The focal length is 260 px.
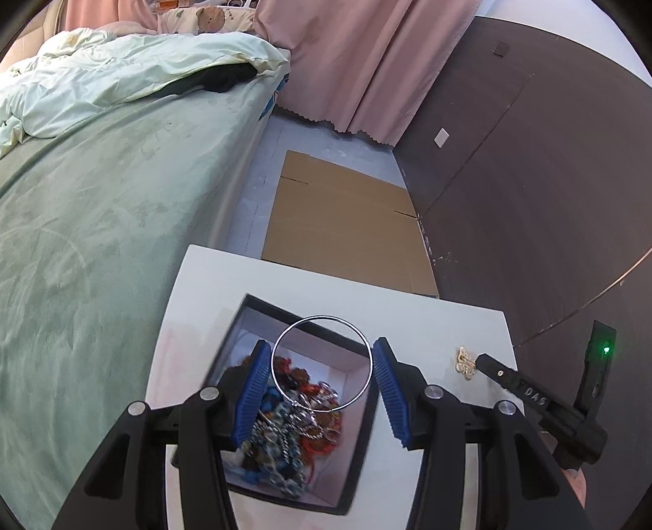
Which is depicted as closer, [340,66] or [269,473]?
[269,473]

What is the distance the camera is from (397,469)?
0.561 feet

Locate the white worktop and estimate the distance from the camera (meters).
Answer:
[204,284], 0.211 meters

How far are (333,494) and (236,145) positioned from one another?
0.512 m

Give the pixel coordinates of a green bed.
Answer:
(91, 225)

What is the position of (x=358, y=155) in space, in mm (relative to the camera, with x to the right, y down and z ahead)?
(187, -635, 1405)

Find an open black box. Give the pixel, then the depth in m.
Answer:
(255,309), 0.160 m

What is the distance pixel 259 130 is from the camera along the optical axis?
31.46 inches

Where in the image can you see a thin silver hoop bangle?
[321,364]

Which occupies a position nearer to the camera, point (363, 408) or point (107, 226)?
point (363, 408)

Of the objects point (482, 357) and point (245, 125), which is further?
point (245, 125)

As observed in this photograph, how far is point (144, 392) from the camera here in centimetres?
14.9

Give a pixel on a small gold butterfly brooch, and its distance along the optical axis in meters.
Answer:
(466, 362), 0.258 meters

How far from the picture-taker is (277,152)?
1.159m

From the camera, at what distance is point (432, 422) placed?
63 mm

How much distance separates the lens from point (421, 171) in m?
1.254

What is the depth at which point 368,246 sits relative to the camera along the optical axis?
98.5cm

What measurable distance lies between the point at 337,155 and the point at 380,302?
1235mm

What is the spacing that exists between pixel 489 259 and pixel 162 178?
0.912m

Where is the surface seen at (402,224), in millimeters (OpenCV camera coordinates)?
(350, -187, 1151)

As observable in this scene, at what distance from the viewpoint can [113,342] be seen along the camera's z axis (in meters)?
0.151

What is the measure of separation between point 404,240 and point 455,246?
9.15 inches
